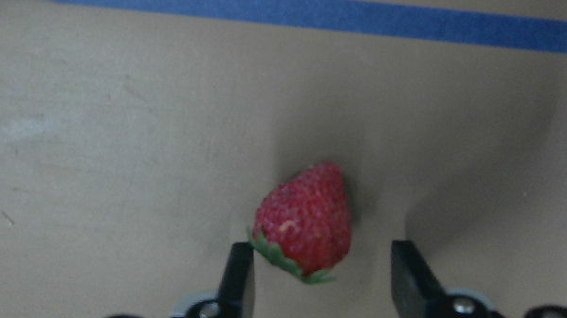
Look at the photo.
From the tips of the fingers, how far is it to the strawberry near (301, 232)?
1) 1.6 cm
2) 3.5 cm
2
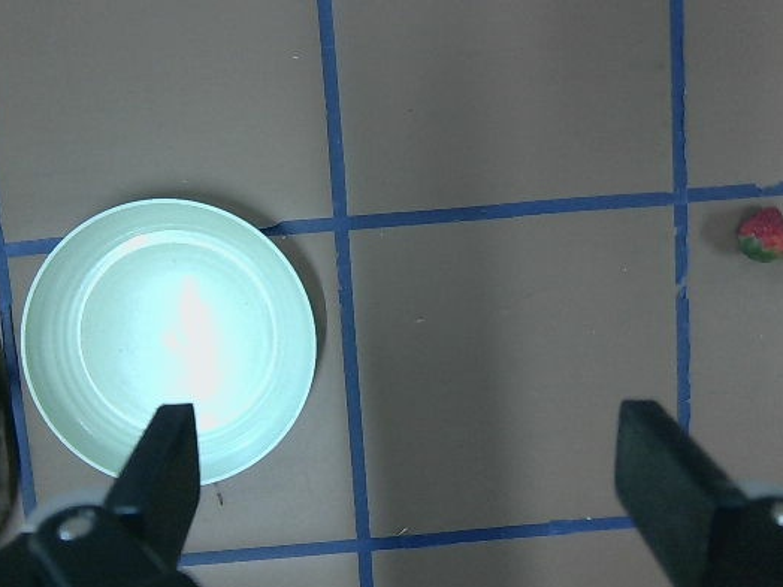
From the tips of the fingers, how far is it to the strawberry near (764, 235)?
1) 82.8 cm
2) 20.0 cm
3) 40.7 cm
3
